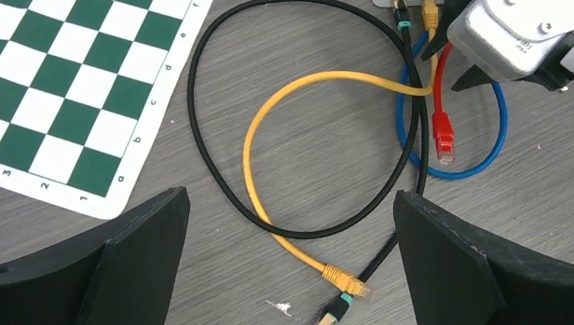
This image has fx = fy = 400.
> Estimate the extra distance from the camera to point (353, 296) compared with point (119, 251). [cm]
24 centimeters
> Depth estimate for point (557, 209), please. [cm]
35 centimeters
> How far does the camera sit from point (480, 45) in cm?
18 centimeters
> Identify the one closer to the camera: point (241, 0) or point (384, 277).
point (384, 277)
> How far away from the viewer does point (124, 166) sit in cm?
36 centimeters
